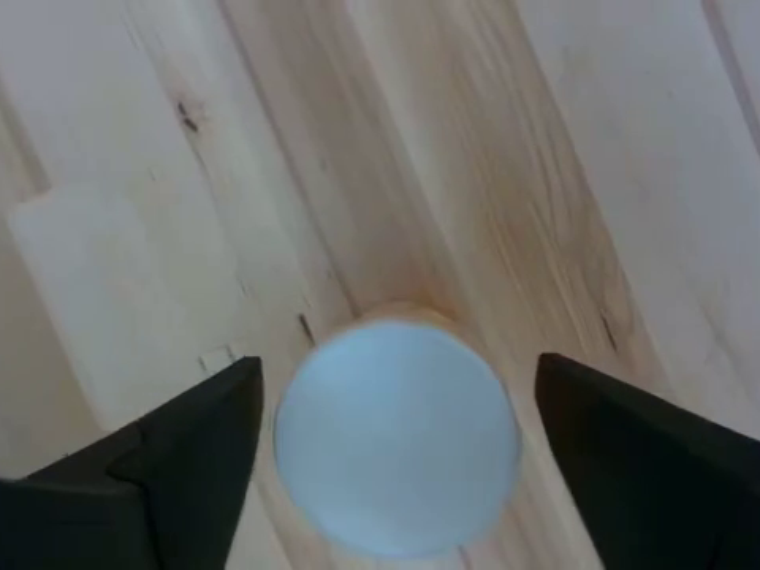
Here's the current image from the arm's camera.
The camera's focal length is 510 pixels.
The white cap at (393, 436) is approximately 1.7 inches in width.
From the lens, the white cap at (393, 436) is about 3.7 inches away.
